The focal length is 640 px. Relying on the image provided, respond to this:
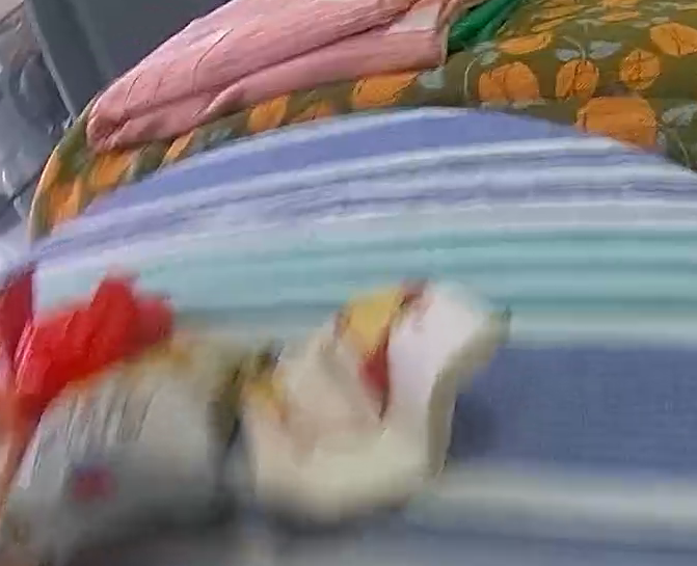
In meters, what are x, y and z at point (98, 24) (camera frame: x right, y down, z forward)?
(-0.710, -0.738, 1.570)

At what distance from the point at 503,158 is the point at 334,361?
0.16 meters

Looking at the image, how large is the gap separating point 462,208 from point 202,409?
0.16 metres

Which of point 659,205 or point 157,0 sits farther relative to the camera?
point 157,0

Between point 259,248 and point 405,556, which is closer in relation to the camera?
point 405,556

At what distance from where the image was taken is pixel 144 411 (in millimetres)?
170

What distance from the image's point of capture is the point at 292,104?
1.564ft

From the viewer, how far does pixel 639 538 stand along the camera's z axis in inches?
5.19

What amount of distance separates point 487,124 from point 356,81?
134mm

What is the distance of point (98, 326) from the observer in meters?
0.21

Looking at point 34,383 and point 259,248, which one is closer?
point 34,383

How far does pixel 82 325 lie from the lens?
208 mm

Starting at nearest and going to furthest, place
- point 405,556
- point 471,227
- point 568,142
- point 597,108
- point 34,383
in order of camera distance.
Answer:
1. point 405,556
2. point 34,383
3. point 471,227
4. point 568,142
5. point 597,108

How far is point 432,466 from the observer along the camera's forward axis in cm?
17.0

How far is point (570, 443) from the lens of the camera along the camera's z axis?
6.38 inches

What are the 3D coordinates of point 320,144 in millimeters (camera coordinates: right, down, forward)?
(-21, -90, 413)

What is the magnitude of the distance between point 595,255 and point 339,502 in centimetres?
13.0

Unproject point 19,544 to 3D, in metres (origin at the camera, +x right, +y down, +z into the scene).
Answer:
(-0.107, 0.071, 0.169)

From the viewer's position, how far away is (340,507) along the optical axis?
0.17 meters

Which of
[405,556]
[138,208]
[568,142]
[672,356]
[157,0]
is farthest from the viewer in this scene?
[157,0]

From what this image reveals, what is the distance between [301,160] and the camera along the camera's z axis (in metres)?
0.40

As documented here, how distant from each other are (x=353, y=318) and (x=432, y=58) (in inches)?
11.10

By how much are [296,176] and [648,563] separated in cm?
30.4
